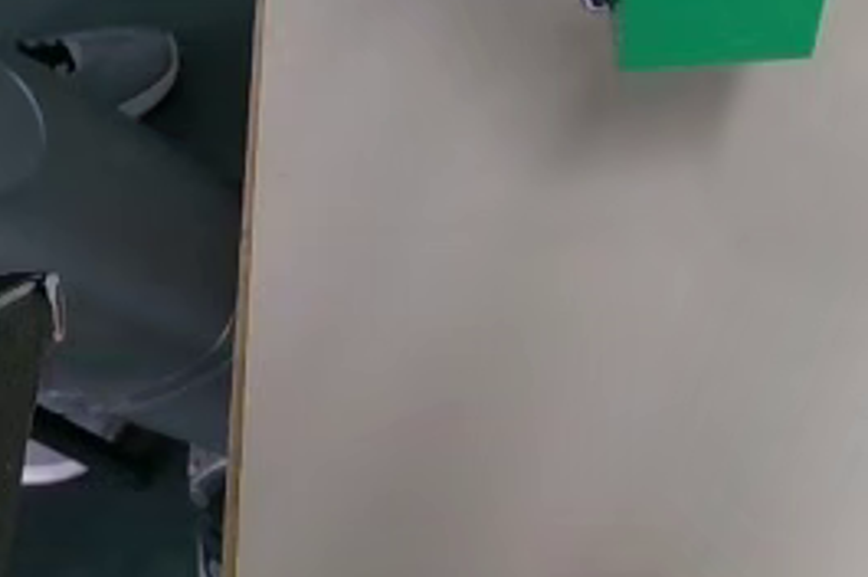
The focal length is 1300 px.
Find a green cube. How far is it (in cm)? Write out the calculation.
Location: (728, 18)
Edges: (618, 31), (820, 14)
Span in pixels = √((820 − 618)² + (31 − 14)²) = 203 px
Physical span ≈ 3.0 cm
Distance from the camera = focal length × physical span ÷ span in pixels = 1300 × 3.0 ÷ 203 = 19.2 cm
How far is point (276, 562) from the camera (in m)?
0.198
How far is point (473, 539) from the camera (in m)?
0.199
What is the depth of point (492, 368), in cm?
21.4
